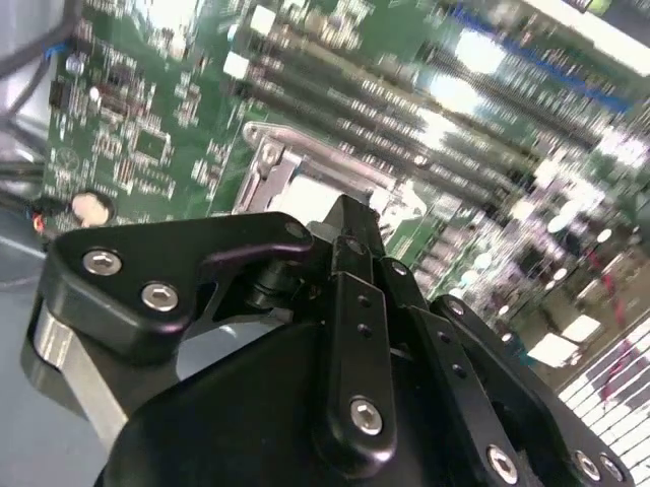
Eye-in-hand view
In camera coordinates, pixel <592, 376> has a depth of 21.3 cm.
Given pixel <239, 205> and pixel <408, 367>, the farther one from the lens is pixel <239, 205>.
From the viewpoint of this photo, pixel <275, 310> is 11.2 cm away.
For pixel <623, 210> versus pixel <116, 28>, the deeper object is pixel <623, 210>.
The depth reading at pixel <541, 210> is 21.3 cm.
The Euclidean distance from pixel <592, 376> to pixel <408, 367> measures 17.9 cm.
